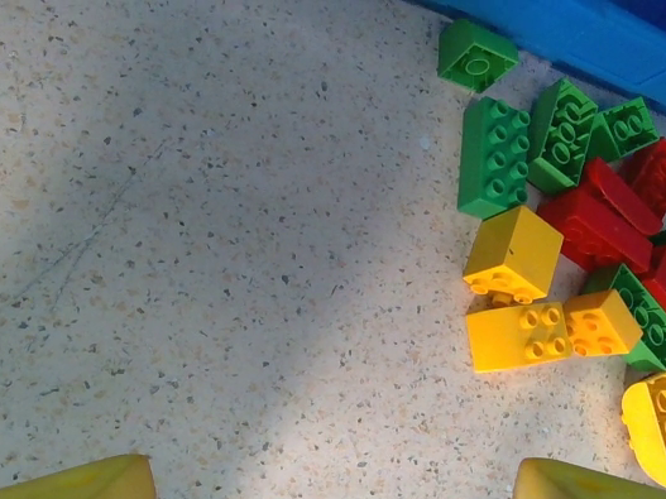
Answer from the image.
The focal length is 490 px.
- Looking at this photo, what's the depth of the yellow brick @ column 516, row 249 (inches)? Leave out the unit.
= 9.6
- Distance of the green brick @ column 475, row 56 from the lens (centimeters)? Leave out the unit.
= 27.1
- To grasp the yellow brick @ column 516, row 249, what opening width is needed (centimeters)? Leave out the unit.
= 4.3
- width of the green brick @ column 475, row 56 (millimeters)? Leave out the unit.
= 41
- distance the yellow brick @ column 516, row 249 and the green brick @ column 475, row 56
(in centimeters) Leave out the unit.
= 11.4
